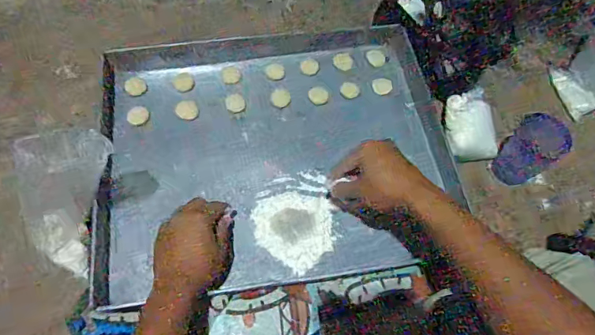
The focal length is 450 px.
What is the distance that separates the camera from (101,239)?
0.604m

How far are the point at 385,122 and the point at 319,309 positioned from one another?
32.0 cm

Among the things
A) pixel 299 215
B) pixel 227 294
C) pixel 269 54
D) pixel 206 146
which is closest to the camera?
pixel 227 294

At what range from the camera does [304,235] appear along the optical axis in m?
0.641

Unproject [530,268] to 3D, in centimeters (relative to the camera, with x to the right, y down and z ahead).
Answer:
(28.3, 12.2, 54.4)

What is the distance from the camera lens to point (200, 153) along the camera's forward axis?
713 millimetres

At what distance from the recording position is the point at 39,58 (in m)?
0.737

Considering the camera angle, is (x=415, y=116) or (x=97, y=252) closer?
(x=97, y=252)

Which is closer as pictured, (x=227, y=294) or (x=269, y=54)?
(x=227, y=294)

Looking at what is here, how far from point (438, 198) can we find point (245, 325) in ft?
1.029

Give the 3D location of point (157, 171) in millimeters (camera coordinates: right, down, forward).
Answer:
(-214, 5, 687)

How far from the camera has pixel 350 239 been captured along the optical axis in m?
0.644

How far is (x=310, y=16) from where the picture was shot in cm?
88.1

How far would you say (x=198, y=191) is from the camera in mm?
674

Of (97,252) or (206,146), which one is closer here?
(97,252)

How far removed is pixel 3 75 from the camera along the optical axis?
0.699 m

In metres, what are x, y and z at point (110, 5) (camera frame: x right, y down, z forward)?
(-0.348, -0.302, 0.836)

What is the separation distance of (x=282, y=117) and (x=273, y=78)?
0.255ft

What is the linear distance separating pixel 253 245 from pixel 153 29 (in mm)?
500

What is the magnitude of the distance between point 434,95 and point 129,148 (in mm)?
495

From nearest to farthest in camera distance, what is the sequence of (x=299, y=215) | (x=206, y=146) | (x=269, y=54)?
(x=299, y=215)
(x=206, y=146)
(x=269, y=54)

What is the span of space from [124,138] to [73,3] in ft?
0.975

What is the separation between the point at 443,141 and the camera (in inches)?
27.61
